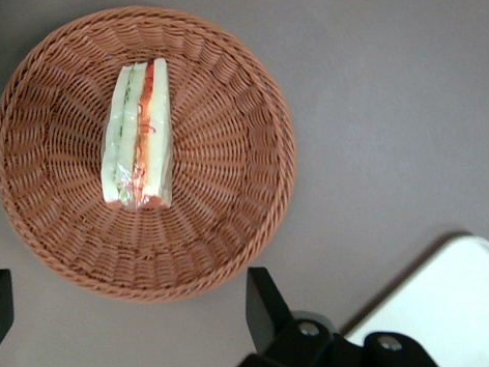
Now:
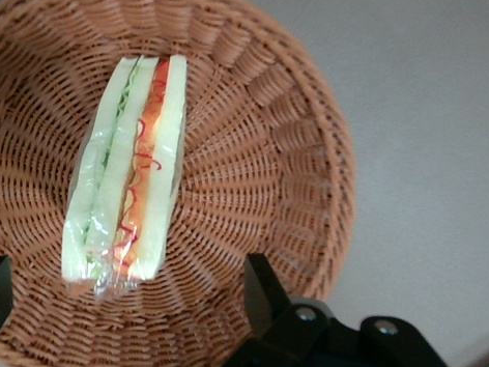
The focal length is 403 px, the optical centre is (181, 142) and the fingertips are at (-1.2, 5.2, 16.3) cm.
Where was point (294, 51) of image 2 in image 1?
[233, 43]
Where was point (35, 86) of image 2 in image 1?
[68, 95]
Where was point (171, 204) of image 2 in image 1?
[167, 156]
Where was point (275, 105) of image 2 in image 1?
[232, 81]
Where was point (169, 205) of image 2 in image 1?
[163, 153]
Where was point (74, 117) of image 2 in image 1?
[97, 112]
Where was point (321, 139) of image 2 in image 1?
[263, 98]
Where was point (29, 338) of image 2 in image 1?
[90, 268]
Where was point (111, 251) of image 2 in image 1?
[131, 181]
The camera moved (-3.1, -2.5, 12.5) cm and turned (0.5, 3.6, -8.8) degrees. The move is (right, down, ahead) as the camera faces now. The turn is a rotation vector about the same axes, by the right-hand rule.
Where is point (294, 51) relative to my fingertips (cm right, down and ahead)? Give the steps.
Same point in image 1: (233, 43)
Lens distortion: small
Without the rotation = (233, 43) rotated by (-0.5, -3.6, 8.8) degrees = (222, 55)
Parallax in x = 222 - 294 = -72 px
Pixels from centre = 222 - 181 = 41 px
Depth = (focal length · move right - pixels from centre · move ahead) / parallax = (403 · (-3.1) - 41 · 12.5) / (-72) = (-1249.3 - 512.5) / (-72) = -1761.8 / (-72) = 24.5 cm
Right of the camera = (x - centre x) · depth / focal length = (294 - 181) · 24.5 / 403 = 6.9 cm
Down from the camera = (y - centre y) · depth / focal length = (51 - 142) · 24.5 / 403 = -5.5 cm
Offset = (right, down, depth) - fingertips = (6.9, -5.5, 24.5) - (-1.2, 5.2, 16.3) = (8.1, -10.7, 8.2) cm
Between the fingers? no
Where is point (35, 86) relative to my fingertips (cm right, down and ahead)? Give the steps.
Same point in image 1: (68, 95)
Lens distortion: small
Without the rotation = (68, 95) rotated by (-0.5, -3.6, 8.8) degrees = (49, 79)
Parallax in x = 49 - 35 = 14 px
Pixels from centre = 49 - 181 = -132 px
Depth = (focal length · move right - pixels from centre · move ahead) / parallax = (403 · (-3.1) - (-132) · 12.5) / 14 = (-1249.3 - (-1650)) / 14 = 400.7 / 14 = 28.6 cm
Right of the camera = (x - centre x) · depth / focal length = (35 - 181) · 28.6 / 403 = -10.4 cm
Down from the camera = (y - centre y) · depth / focal length = (86 - 142) · 28.6 / 403 = -4.0 cm
Offset = (right, down, depth) - fingertips = (-10.4, -4.0, 28.6) - (-1.2, 5.2, 16.3) = (-9.2, -9.2, 12.3) cm
Between the fingers? no
